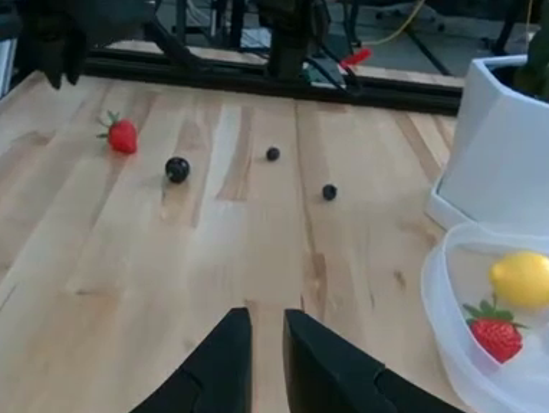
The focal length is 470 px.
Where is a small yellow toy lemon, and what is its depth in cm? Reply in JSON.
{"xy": [525, 274], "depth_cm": 34.6}
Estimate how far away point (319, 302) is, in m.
0.354
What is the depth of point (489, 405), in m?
0.270
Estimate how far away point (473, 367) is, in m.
0.273
